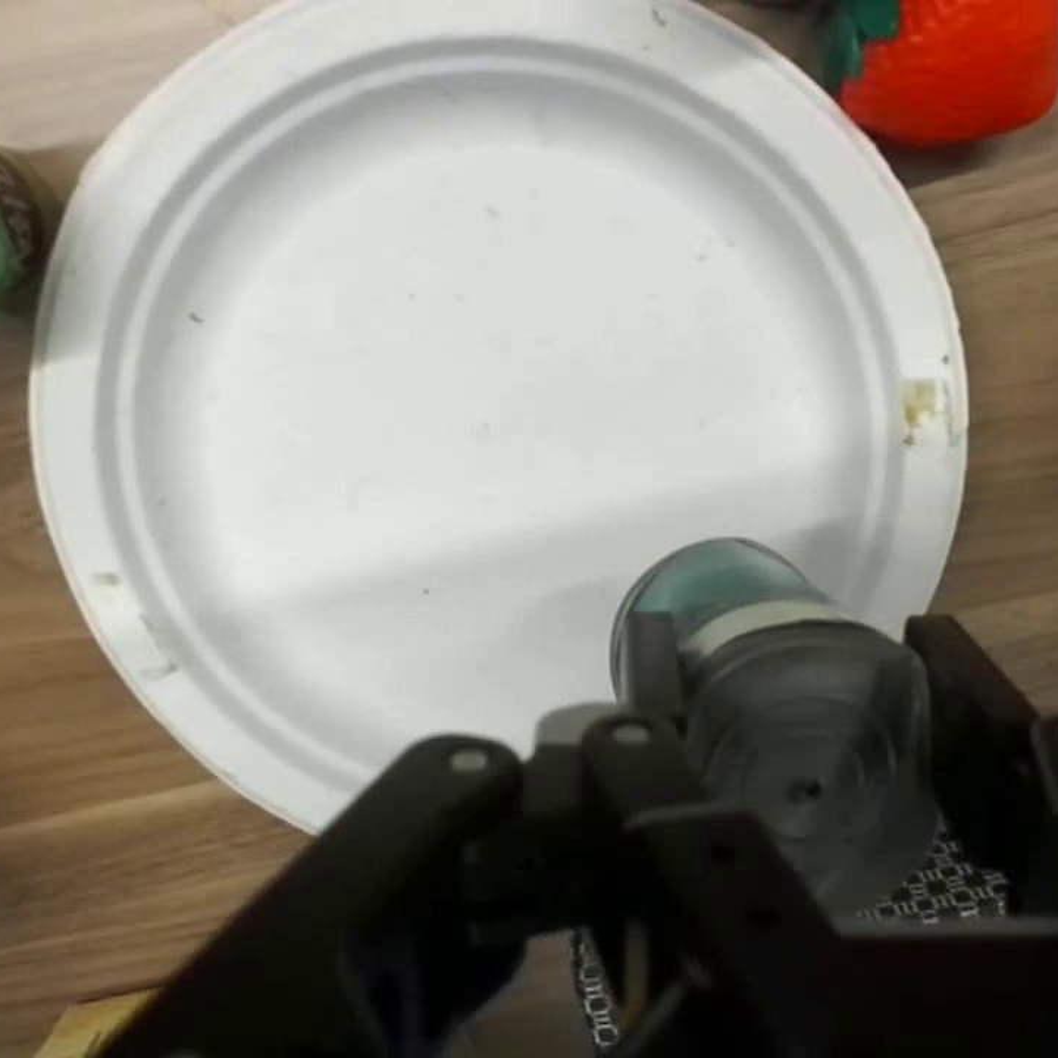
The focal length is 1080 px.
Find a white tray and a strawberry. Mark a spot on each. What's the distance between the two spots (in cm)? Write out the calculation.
White tray: pixel (475, 368), depth ≈ 26.6 cm
Strawberry: pixel (954, 65), depth ≈ 21.3 cm
Offset across the image ≈ 11.3 cm
Depth offset = 26.6 - 21.3 = 5.3 cm
Straight-line distance = sqrt(offset across the image^2 + depth offset^2) = sqrt(11.3^2 + 5.3^2) = 12.5 cm
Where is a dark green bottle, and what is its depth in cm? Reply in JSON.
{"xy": [723, 581], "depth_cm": 18.5}
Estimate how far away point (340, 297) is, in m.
0.260
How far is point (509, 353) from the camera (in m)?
0.265
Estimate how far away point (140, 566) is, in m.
0.260
